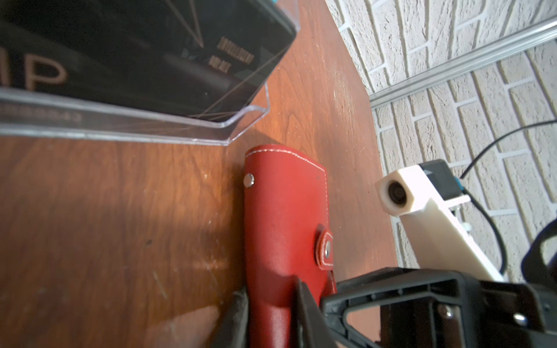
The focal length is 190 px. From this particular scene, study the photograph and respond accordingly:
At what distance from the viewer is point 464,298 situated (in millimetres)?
105

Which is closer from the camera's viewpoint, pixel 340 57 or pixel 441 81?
pixel 340 57

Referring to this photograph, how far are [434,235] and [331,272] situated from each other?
85 mm

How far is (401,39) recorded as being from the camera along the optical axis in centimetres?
46.0

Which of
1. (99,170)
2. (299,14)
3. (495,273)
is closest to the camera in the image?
(99,170)

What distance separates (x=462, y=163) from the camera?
0.49 metres

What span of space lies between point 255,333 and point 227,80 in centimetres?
9.3

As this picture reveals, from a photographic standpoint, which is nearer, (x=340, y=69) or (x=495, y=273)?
(x=495, y=273)

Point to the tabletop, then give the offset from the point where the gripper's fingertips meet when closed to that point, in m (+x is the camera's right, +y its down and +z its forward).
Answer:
[120,211], offset (-0.049, -0.042, -0.030)

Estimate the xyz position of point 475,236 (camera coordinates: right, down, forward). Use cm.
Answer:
(47.1, 12.0, 45.0)

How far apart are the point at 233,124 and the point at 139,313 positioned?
0.241ft

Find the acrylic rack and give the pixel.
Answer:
(235, 129)

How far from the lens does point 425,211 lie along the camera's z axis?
145 mm

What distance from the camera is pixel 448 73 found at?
0.52 metres

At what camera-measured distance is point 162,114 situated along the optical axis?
6.6cm

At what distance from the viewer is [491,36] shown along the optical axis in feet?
1.52

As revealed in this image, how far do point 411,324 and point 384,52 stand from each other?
56.7 centimetres

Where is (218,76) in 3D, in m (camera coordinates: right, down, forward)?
(-0.018, -0.033, 0.066)

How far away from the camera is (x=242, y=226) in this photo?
0.10 m
